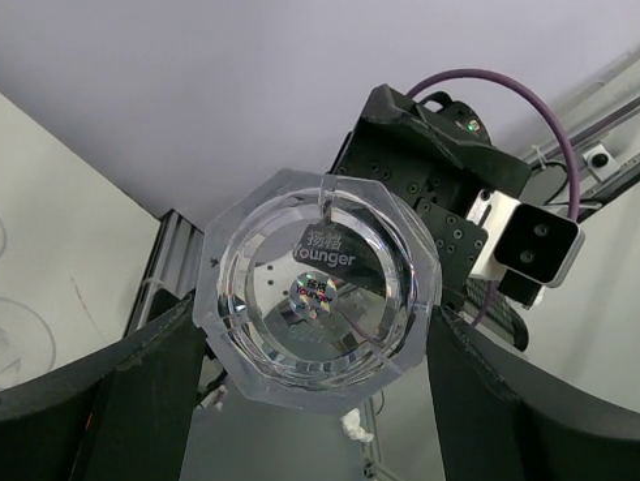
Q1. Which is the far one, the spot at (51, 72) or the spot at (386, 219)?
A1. spot at (51, 72)

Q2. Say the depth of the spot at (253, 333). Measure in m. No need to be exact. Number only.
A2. 0.15

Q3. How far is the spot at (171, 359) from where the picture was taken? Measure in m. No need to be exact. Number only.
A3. 0.12

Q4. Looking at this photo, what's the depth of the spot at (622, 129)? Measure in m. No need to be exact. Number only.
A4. 0.94

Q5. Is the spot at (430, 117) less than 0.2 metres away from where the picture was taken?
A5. no

